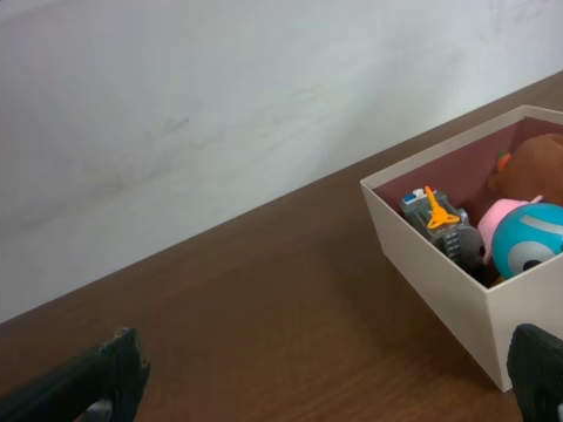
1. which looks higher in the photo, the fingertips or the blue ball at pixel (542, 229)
the blue ball at pixel (542, 229)
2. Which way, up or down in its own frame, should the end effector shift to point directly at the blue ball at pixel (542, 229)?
down
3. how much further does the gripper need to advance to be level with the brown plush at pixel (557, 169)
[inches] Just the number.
8.5
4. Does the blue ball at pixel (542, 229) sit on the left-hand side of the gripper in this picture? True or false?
false
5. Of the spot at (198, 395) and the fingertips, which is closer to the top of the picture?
the fingertips
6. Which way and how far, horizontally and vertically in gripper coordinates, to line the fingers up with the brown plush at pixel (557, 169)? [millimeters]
182 right; 30 down
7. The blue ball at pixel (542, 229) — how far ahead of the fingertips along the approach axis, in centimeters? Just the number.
14.2
